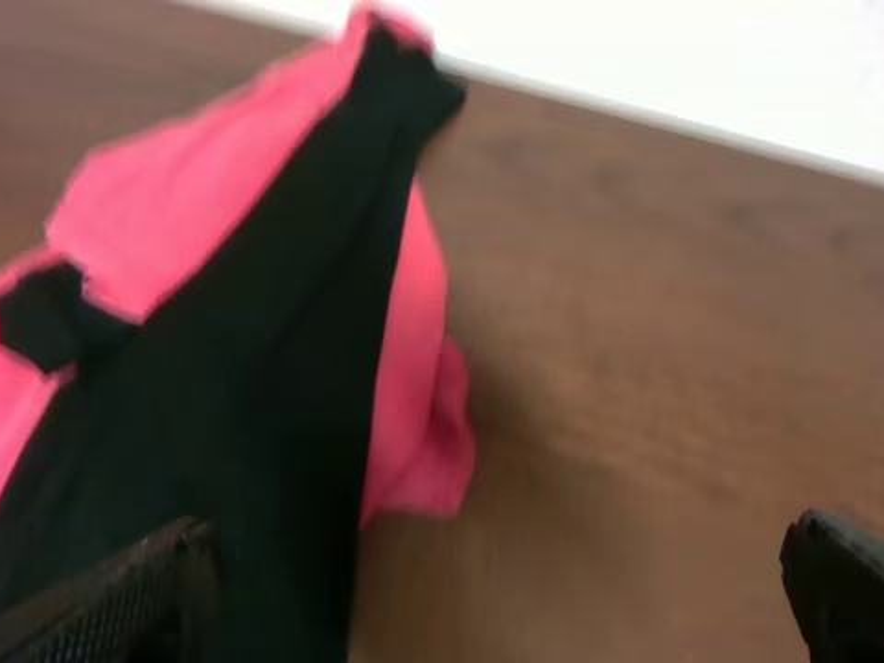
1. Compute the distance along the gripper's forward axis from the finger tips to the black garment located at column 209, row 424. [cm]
16.4cm
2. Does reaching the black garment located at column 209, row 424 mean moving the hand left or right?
left
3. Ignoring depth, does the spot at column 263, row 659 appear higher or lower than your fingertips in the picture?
lower
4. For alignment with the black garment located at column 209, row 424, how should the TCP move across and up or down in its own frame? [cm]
left by 14.1cm; down by 9.2cm
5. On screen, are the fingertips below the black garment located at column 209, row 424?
yes
